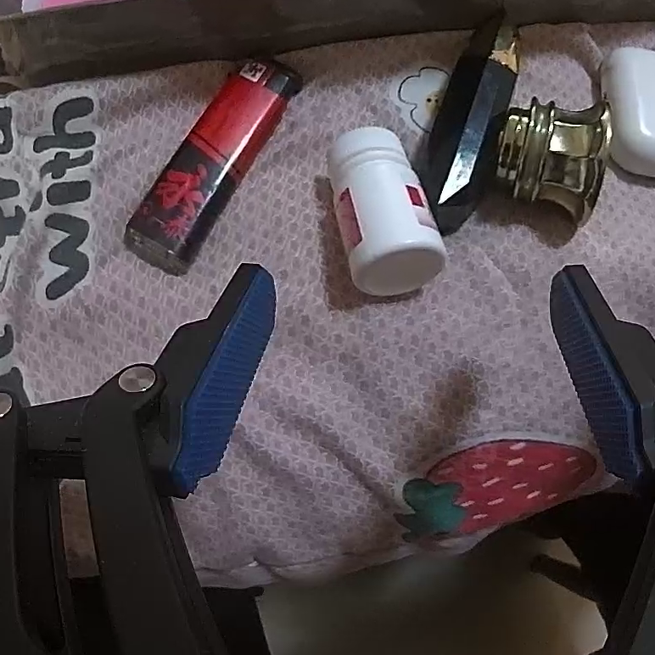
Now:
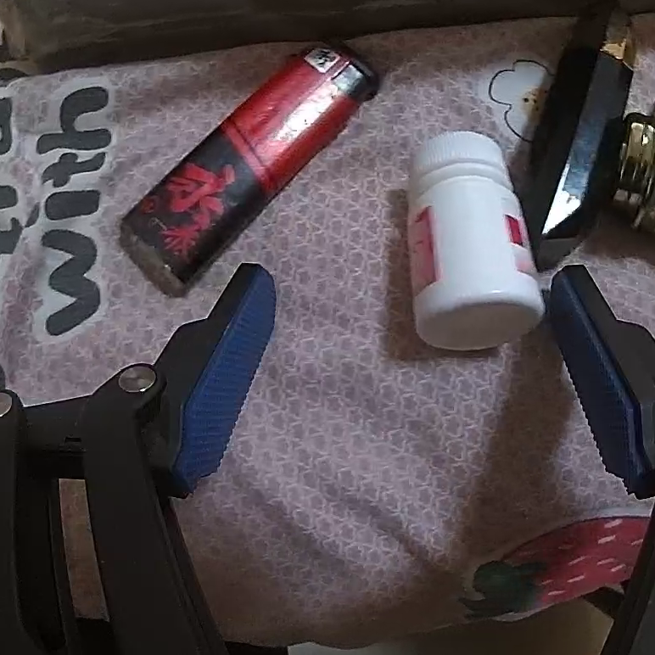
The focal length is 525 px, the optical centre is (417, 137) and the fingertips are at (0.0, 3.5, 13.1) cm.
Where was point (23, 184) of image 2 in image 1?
[24, 178]
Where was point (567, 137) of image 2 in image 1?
[458, 128]
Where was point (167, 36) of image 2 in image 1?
[137, 54]
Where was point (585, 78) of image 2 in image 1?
[475, 81]
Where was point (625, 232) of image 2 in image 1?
[509, 203]
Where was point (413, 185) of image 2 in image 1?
[335, 169]
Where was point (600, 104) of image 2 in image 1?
[486, 102]
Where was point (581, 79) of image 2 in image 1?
[471, 82]
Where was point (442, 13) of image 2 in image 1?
[357, 30]
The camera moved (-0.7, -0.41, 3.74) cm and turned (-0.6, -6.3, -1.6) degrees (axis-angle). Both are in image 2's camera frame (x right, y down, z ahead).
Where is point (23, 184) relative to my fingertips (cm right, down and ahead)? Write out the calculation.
Match in image 1: (24, 178)
Lens distortion: too large to triangulate
Estimated depth ≈ 11.1 cm
Right of the camera ≈ -10.6 cm
Down from the camera ≈ 1.3 cm
Offset = (right, down, depth) - fingertips = (-10.6, 1.3, 11.1) - (0.0, 3.5, 13.1) = (-10.6, -2.2, -2.0) cm
If I closed now, would that point be between the fingertips? no
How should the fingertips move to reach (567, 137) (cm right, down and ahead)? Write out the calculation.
Match in image 1: (458, 128)
Lens distortion: too large to triangulate
Estimated depth ≈ 13.4 cm
Right of the camera = (x - centre x) × depth / focal length = (567 - 417) × 13.4 / 525 = 3.8 cm
Down from the camera = (y - centre y) × depth / focal length = (137 - 137) × 13.4 / 525 = 0.0 cm
Offset = (right, down, depth) - fingertips = (3.8, 0.0, 13.4) - (0.0, 3.5, 13.1) = (3.8, -3.5, 0.3) cm
If I closed now, would that point be between the fingertips? no
